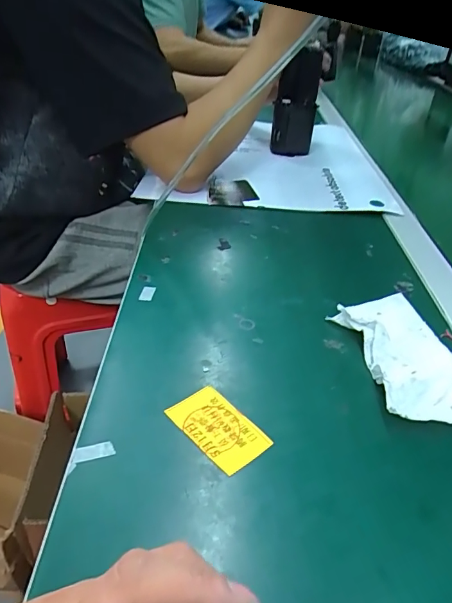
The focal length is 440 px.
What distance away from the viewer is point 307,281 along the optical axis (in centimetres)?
44.1

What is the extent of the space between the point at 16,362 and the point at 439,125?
133.3 centimetres

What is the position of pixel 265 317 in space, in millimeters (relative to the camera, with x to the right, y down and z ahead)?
(35, 14, 396)

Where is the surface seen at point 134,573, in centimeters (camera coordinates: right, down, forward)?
(-2.9, 8.7, 14.1)

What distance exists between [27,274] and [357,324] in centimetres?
56.1

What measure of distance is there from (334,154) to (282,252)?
332 mm

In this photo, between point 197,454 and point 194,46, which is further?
point 194,46

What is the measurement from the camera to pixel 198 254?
47.2 centimetres

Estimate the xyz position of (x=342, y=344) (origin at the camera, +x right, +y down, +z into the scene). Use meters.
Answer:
(0.098, 0.037, 0.372)

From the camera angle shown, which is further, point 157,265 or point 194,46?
point 194,46

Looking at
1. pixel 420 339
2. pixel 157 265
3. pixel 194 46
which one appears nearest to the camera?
pixel 420 339

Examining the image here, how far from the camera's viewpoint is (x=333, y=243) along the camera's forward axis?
505 mm

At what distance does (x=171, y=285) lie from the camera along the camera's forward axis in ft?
1.408

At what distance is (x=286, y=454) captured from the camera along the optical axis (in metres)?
0.283

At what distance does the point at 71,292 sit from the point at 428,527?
2.163 feet

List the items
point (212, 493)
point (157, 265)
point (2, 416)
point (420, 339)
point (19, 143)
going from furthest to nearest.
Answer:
1. point (2, 416)
2. point (19, 143)
3. point (157, 265)
4. point (420, 339)
5. point (212, 493)

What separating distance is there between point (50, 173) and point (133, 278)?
1.091ft

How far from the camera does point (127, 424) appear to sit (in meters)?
0.294

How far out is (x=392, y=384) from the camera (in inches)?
12.24

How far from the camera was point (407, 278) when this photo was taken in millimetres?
462

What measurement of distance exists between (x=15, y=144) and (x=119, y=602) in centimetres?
64.3

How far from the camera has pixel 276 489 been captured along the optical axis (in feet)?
0.860

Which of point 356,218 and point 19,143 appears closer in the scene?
point 356,218
